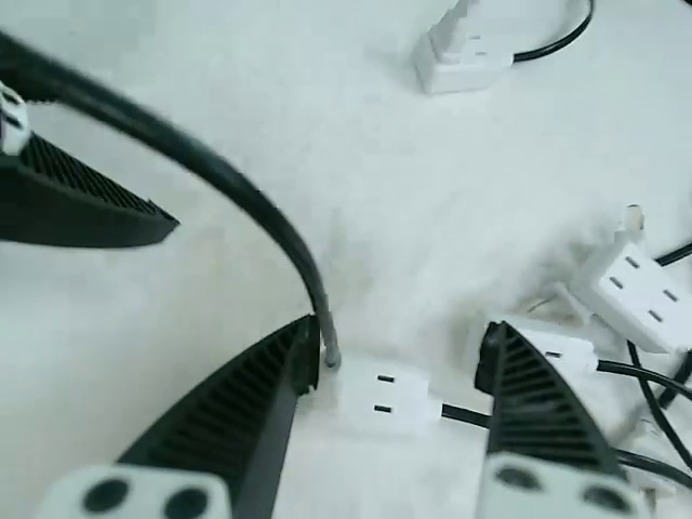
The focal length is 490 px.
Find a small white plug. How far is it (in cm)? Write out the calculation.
Position in the image: (455, 58)
Opposite edges: (437, 23), (478, 89)
Size in the image = √((478 - 437)² + (89 - 23)²) = 78 px
Real size ≈ 4.4 cm
Distance = focal length · real size / size in the image = 490 · 4.4 / 78 = 27.6 cm
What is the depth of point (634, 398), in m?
0.227
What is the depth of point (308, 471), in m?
0.200
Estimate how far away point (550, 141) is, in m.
0.280
